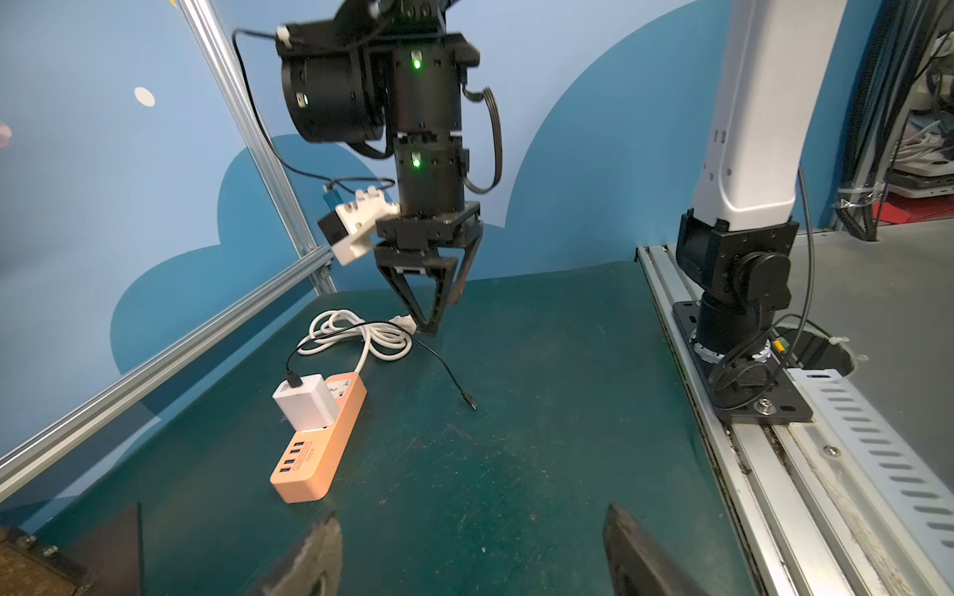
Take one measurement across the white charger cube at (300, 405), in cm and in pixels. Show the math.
Actual size ≈ 5.2 cm
Edge pixels: (285, 415), (329, 390)
Size in pixels = √((329 - 285)² + (415 - 390)²) = 51 px
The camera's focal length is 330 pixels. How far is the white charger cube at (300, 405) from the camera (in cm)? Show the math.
Depth = focal length · actual size / size in pixels = 330 · 5.2 / 51 = 33.6 cm
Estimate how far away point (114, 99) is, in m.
0.468
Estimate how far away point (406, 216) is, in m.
0.248
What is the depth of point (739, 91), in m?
0.248
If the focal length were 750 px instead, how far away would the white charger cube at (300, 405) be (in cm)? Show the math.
Depth = focal length · actual size / size in pixels = 750 · 5.2 / 51 = 76.5 cm
